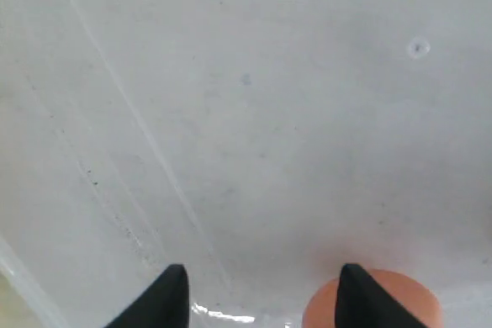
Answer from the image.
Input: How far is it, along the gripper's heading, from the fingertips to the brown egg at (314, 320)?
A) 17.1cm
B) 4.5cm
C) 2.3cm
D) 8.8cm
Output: B
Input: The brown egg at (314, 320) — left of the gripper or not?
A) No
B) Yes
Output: A
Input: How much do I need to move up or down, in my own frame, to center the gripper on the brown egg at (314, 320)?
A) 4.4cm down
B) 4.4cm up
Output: A
